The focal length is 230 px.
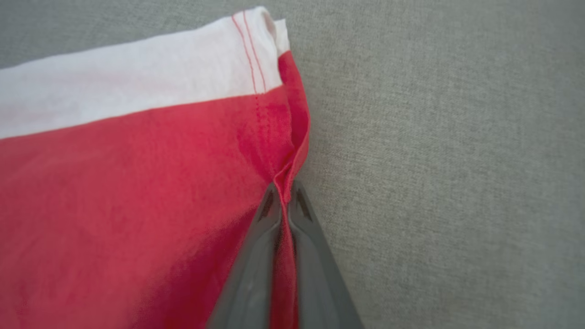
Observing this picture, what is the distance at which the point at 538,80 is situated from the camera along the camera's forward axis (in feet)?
0.389

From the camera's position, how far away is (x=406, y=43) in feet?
0.411

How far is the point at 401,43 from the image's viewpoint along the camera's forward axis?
125 millimetres
